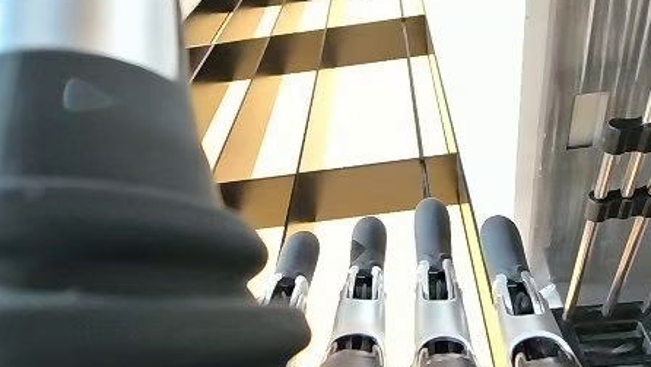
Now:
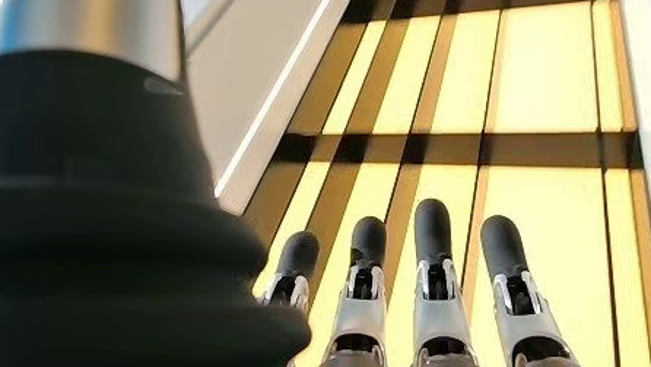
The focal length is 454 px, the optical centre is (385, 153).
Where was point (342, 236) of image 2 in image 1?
hidden
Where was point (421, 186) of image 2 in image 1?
hidden
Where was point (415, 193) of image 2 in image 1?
hidden
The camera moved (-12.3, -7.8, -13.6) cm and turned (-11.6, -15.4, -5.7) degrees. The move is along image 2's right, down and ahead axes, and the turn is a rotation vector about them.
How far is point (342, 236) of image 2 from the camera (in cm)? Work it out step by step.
Match in image 1: hidden, so can't triangulate
Estimated depth ≈ 89.3 cm
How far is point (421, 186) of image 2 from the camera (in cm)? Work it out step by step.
Match in image 1: hidden, so can't triangulate
Estimated depth ≈ 93.0 cm
